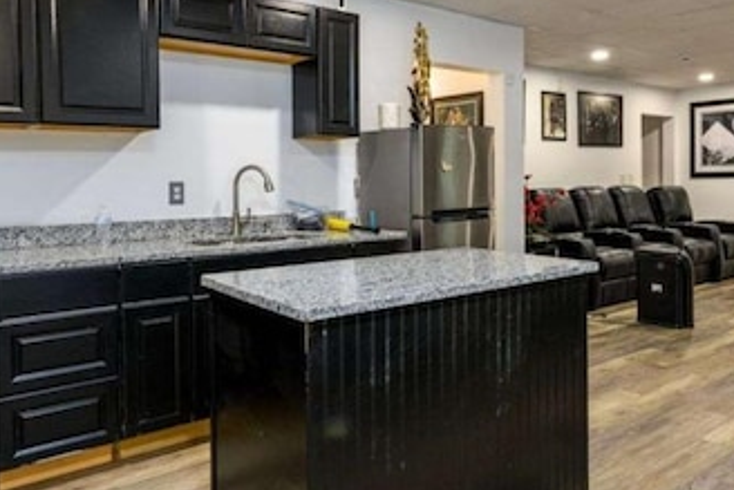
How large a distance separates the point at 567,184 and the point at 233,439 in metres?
6.48

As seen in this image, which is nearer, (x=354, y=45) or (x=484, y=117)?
(x=354, y=45)

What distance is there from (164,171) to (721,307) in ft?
16.7

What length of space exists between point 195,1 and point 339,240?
151 cm

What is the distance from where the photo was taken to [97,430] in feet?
9.10

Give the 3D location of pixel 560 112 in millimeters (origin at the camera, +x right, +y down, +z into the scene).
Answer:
(2404, -1657, 7523)

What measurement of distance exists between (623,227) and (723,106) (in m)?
2.97

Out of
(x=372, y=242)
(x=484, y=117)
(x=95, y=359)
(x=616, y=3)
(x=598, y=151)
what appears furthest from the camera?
(x=598, y=151)

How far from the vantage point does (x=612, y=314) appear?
221 inches

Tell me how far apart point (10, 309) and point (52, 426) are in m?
0.53

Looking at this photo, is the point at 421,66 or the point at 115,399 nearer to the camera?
the point at 115,399

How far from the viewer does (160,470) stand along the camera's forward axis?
113 inches

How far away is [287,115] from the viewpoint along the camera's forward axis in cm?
399

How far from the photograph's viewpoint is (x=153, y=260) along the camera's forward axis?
9.22 ft

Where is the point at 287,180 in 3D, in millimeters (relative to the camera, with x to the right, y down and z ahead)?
(-514, -438, 4020)

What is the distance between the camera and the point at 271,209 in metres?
3.96

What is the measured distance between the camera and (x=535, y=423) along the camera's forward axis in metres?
2.25

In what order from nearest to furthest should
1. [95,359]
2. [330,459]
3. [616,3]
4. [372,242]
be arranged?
[330,459], [95,359], [372,242], [616,3]

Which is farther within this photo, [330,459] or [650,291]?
[650,291]

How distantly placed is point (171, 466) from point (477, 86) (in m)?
4.64

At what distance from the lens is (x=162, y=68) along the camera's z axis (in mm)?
3456

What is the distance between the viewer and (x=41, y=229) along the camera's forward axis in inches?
123

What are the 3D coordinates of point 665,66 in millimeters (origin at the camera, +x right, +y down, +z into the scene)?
(3530, -2130, 7101)
